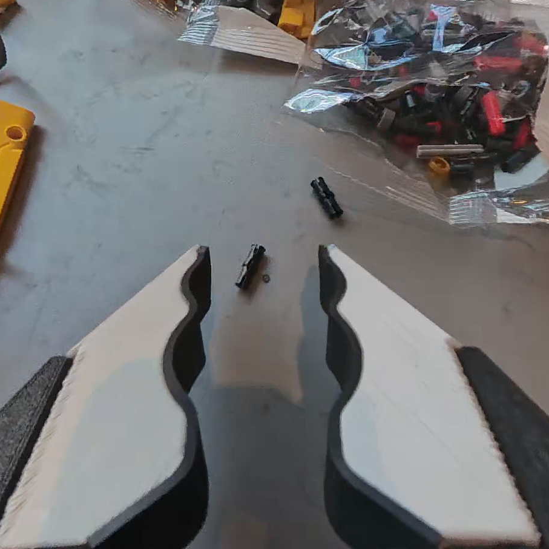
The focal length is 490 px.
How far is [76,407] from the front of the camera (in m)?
0.080

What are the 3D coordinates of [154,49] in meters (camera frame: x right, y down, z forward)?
(-0.051, -0.094, 0.212)

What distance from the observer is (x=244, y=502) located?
0.142 meters

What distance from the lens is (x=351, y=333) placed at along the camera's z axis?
10.0 cm

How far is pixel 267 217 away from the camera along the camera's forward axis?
7.05 inches

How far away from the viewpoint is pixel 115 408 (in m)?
0.080

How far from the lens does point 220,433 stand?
0.151 meters

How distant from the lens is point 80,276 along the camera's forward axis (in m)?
0.174

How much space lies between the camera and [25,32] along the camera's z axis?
8.65 inches

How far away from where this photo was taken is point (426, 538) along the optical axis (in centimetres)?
6.2

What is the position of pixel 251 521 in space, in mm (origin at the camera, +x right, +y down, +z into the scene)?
(-7, 74, 140)
